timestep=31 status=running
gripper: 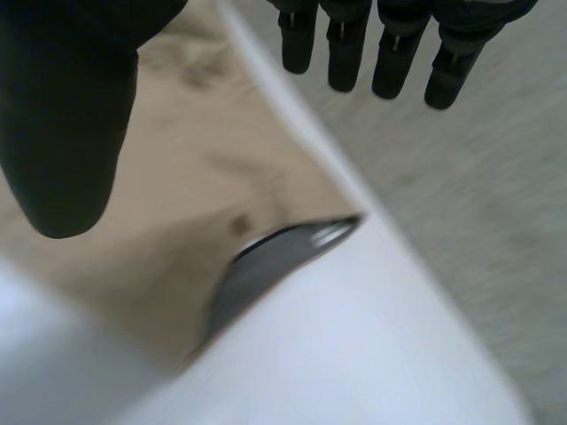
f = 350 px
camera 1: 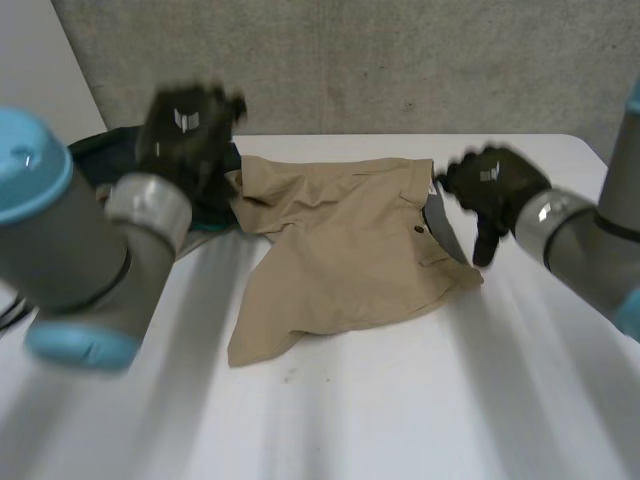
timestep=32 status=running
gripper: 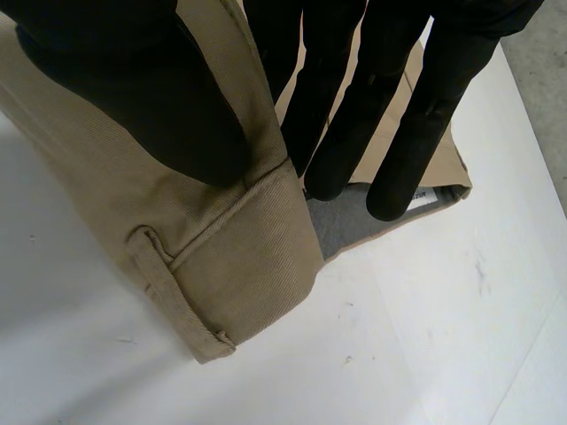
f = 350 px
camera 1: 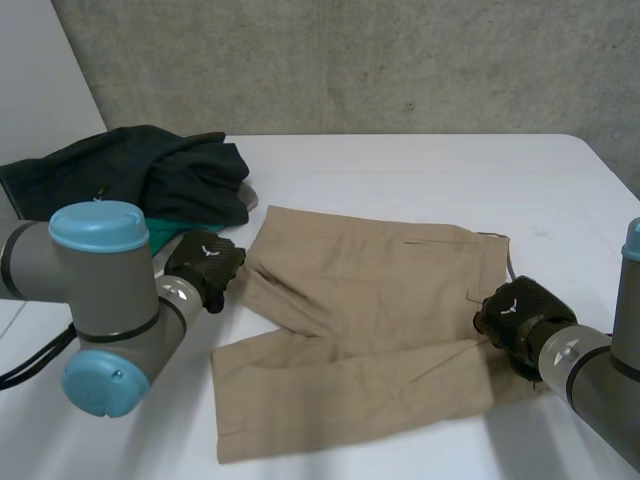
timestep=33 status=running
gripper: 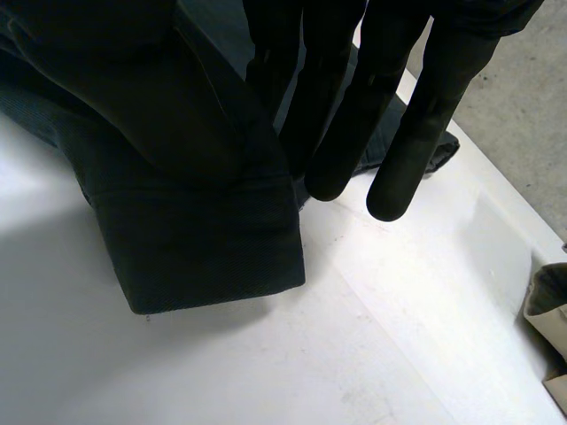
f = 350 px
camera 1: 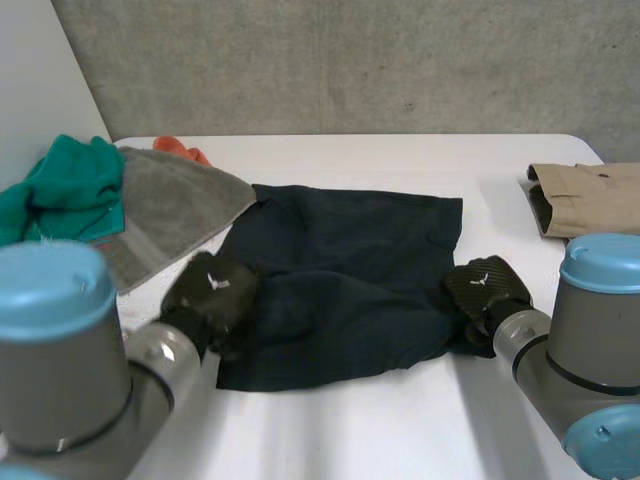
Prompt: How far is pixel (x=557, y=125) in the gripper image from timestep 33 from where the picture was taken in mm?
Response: approx. 543 millimeters

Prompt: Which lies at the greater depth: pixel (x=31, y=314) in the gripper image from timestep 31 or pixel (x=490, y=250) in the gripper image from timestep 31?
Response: pixel (x=490, y=250) in the gripper image from timestep 31

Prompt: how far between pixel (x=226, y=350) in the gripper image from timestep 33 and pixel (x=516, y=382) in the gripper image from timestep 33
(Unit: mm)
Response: approx. 220 millimeters

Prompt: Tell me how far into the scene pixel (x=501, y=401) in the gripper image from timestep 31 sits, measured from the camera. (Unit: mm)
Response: approx. 539 millimeters

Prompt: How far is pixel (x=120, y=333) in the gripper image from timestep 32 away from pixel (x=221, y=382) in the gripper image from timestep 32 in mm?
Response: approx. 55 millimeters

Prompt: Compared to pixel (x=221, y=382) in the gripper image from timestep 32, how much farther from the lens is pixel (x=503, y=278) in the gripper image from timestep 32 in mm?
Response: approx. 214 millimeters

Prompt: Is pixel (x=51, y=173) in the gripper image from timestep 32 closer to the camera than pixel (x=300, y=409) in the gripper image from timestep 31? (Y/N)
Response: Y

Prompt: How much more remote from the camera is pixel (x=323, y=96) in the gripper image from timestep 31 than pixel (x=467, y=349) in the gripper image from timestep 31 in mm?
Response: approx. 131 millimeters

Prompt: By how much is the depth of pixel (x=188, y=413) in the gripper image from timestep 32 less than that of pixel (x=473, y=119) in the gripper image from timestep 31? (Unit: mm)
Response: 400 millimeters

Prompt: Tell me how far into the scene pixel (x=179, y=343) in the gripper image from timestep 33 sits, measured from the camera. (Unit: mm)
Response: approx. 124 millimeters

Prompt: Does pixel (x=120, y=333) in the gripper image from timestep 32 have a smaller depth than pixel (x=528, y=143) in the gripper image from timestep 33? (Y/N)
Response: Y

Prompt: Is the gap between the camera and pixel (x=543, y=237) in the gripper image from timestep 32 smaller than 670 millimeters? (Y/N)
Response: Y

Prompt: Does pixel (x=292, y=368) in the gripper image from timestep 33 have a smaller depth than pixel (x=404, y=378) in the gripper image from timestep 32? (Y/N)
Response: Y

